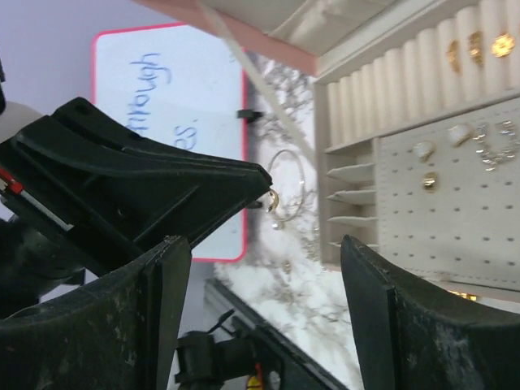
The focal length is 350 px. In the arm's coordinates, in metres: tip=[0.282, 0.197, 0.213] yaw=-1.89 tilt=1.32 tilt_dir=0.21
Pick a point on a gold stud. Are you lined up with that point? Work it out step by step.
Gold stud: at (505, 42)
Spot straight below the gripper: (453, 239)
Error right in the image ≈ 0.037 m
Error up in the image ≈ 0.103 m
Image right, in the arm's axes = (cos(yaw), sin(yaw)) = (cos(-1.89), sin(-1.89)) = (-0.314, -0.949)
Image up, in the arm's axes = (-sin(yaw), cos(yaw)) = (0.949, -0.314)
Move = error right × image right + error up × image up = 0.037 × (-0.314, -0.949) + 0.103 × (0.949, -0.314) = (0.086, -0.067) m
New position = tip + move = (0.282, 0.197) + (0.086, -0.067) = (0.368, 0.130) m
Length of the move = √(0.086² + (-0.067)²) = 0.109 m
Lined up (within 0.02 m)? 0.109 ≥ 0.02, so no
